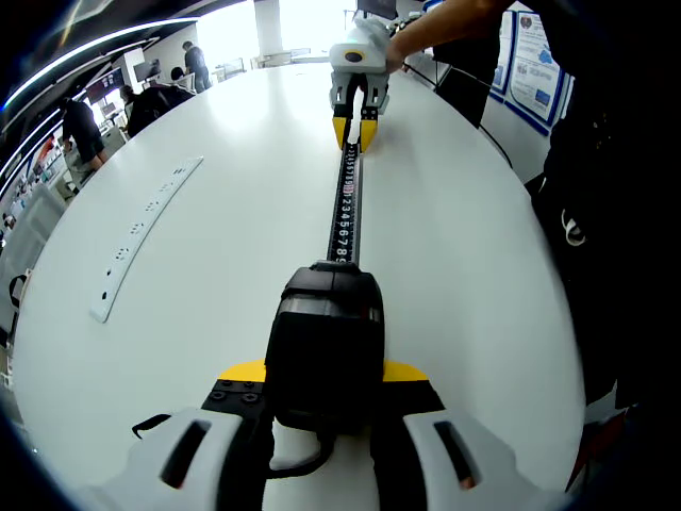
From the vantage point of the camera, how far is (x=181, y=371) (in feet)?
0.43

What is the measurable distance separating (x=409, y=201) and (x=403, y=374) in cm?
19.6

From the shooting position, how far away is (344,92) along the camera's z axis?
0.26 metres

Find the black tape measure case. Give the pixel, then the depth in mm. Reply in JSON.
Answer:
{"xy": [322, 345], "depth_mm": 74}

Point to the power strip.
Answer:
(138, 233)

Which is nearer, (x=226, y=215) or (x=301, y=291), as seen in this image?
(x=301, y=291)

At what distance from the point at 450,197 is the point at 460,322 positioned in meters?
0.16

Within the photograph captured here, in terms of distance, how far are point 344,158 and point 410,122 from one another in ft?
0.80

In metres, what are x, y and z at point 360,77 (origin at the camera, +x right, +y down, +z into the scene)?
(0.042, -0.269, 0.255)

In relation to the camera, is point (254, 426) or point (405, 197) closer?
point (254, 426)

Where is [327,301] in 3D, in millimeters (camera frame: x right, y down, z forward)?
(-2, 17, 81)

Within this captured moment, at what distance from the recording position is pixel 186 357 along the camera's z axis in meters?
0.14

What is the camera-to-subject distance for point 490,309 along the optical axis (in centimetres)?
16.0

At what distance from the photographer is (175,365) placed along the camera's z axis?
0.433 feet

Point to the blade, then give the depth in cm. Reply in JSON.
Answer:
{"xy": [346, 201], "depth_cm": 22.5}

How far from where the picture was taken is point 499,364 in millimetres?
131

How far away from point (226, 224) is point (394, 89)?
2.459 feet

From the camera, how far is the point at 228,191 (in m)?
0.25

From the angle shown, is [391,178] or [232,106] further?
[232,106]

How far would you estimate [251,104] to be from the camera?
19.36 inches
